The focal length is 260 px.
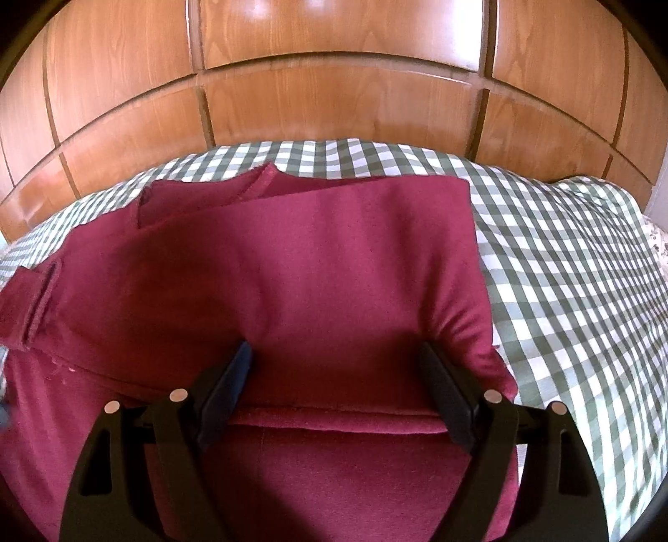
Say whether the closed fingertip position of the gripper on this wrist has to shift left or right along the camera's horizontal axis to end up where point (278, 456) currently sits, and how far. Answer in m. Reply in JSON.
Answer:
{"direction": "left", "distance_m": 0.023}

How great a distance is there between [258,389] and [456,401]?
8.0cm

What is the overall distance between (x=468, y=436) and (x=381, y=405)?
0.042 metres

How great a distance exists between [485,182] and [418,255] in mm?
183

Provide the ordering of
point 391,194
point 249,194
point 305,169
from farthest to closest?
point 305,169, point 249,194, point 391,194

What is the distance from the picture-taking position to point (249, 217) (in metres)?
0.144

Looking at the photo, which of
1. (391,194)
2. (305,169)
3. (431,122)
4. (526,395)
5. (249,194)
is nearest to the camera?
(526,395)

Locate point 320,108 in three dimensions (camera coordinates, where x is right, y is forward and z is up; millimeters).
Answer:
(-14, 286, 224)

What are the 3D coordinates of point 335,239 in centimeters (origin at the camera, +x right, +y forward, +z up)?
(0.2, 13.6, 2.1)

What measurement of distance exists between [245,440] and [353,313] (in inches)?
3.01

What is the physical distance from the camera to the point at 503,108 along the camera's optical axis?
0.256 meters

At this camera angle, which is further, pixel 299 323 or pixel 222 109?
pixel 222 109

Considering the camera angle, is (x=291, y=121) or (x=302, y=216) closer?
(x=302, y=216)

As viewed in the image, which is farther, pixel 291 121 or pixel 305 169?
pixel 291 121

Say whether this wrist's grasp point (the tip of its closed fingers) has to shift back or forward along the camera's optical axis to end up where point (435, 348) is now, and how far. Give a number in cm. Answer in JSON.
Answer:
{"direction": "back", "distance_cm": 3.0}

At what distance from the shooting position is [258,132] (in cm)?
30.5

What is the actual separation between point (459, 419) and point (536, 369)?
3.33 inches

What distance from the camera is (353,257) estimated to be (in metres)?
0.132

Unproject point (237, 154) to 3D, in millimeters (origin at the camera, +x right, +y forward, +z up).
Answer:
(-117, 277, 153)

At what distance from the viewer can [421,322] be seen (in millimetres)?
117

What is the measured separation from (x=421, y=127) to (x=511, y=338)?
308 millimetres

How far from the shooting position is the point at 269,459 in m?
0.084

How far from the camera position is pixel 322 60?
23.5cm

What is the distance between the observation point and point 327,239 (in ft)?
0.447

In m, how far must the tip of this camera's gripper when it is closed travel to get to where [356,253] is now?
0.051

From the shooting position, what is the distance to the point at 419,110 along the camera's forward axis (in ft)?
0.928

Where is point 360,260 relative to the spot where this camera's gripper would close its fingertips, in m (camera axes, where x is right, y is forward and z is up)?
(0.014, 0.002, 0.045)
